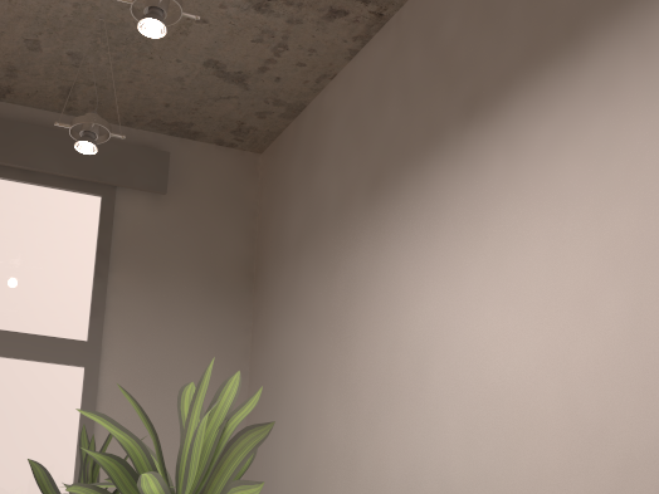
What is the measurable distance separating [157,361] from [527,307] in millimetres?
2021

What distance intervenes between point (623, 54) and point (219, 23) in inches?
64.9

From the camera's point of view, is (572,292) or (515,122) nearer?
(572,292)

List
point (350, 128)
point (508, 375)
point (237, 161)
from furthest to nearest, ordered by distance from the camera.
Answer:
point (237, 161)
point (350, 128)
point (508, 375)

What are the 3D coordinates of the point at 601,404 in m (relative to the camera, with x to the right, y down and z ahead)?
(0.56, 0.32, 2.28)

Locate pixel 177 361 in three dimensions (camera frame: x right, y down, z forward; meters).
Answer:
(-0.59, 0.45, 4.29)

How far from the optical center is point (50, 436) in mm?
4002

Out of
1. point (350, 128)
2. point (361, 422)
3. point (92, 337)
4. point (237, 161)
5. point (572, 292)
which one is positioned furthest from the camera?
point (237, 161)

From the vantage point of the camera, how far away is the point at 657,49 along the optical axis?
7.62 ft

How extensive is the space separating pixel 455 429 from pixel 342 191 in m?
1.20

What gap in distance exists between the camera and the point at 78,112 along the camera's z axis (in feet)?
14.4

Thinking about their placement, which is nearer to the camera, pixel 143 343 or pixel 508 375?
pixel 508 375

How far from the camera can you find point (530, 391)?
2.53m

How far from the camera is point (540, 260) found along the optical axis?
8.49 ft

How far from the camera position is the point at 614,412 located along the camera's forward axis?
224 centimetres

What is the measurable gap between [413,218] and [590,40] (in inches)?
34.0

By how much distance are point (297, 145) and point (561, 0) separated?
5.73 ft

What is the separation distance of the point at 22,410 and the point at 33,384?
4.2 inches

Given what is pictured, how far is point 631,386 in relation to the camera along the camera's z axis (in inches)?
86.8

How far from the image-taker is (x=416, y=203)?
3240mm

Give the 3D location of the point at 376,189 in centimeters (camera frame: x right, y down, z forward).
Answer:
(15, -18, 353)

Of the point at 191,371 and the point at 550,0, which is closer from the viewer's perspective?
the point at 550,0

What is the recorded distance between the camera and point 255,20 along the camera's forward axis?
3683mm
